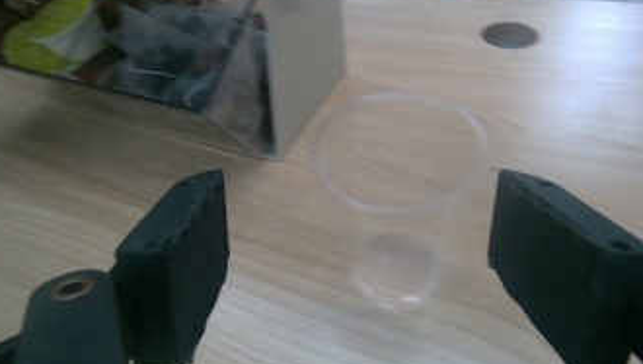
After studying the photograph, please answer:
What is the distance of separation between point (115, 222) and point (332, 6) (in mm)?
221

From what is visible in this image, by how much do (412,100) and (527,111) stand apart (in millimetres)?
171

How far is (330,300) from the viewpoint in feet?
0.750

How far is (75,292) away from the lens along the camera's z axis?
0.065 metres

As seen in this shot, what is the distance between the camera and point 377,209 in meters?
0.153

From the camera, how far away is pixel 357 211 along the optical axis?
0.157 metres

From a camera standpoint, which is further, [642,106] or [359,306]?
[642,106]

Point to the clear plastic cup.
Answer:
(398,197)

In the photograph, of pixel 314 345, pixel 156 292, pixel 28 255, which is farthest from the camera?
pixel 28 255

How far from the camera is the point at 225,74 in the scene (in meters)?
0.236

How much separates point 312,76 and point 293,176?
0.082 m

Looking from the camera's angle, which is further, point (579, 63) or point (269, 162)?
point (579, 63)

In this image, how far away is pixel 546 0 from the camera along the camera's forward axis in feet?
1.388

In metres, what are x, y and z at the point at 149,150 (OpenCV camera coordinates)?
(-0.135, -0.025, 0.332)

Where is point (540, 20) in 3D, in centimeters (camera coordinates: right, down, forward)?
(21.0, -15.5, 39.9)

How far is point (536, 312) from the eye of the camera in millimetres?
83

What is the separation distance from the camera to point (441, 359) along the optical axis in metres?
0.202

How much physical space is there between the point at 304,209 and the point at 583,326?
0.210 m
